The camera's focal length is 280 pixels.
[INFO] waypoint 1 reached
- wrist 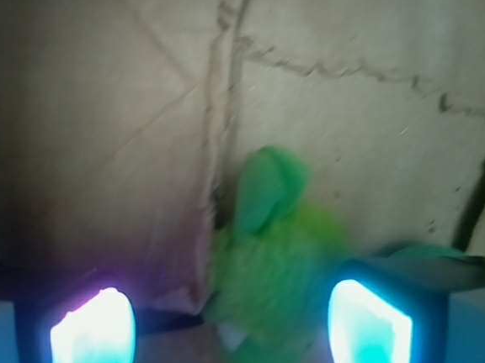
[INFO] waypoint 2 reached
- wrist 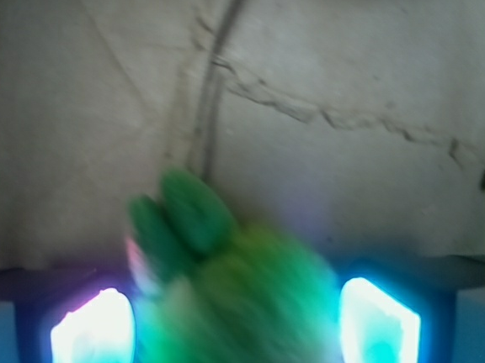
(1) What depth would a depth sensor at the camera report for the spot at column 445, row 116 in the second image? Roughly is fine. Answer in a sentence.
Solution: The depth is 0.08 m.
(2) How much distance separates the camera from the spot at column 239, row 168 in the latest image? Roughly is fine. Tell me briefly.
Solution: 0.08 m from the camera.
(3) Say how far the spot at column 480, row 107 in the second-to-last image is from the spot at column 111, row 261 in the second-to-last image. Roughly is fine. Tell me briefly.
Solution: Straight line: 0.15 m.
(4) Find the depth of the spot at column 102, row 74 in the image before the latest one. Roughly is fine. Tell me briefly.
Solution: Estimated at 0.09 m.
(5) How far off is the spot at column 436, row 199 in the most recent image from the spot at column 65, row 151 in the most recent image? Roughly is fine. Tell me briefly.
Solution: About 0.10 m, straight-line.
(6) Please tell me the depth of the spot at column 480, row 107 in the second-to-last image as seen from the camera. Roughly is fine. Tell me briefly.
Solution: 0.11 m, roughly.
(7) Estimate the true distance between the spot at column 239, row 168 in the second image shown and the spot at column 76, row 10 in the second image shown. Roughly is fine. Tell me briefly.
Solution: Looks like 0.06 m.
